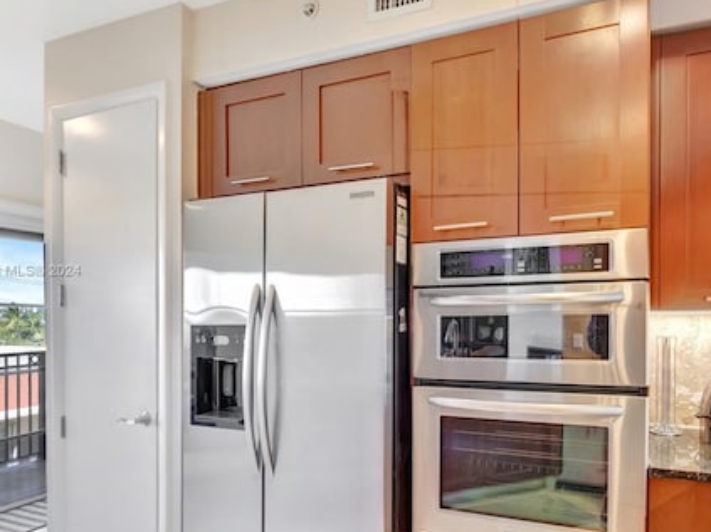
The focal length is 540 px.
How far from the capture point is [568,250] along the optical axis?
1.59 m

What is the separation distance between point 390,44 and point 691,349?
63.2 inches

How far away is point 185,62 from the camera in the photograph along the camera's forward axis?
2331 millimetres

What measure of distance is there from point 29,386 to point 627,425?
4776 millimetres

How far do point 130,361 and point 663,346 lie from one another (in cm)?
215

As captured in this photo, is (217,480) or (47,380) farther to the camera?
(47,380)

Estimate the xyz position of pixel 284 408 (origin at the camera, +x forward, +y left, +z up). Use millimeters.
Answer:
(1938, 244, -506)

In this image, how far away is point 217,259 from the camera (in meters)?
2.13

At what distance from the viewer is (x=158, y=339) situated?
231 centimetres

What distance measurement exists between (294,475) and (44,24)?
2.24 m

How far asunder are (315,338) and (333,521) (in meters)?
0.62

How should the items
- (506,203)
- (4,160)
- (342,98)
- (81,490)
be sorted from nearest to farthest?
(506,203)
(342,98)
(81,490)
(4,160)

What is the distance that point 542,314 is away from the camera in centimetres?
162

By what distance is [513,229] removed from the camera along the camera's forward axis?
1694 millimetres

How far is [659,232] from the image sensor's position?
176 centimetres

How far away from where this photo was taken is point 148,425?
2.31 m

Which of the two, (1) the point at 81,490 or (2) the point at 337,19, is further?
(1) the point at 81,490

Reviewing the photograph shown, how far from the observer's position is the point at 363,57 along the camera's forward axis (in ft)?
6.63

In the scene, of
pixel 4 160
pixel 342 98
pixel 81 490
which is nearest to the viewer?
pixel 342 98

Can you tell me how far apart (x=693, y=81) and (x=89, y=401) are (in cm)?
270

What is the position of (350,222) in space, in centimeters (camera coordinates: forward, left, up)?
(184, 1, 15)

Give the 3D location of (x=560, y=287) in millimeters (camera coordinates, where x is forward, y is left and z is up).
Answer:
(1588, -624, -66)

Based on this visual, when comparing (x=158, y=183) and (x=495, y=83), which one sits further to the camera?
(x=158, y=183)
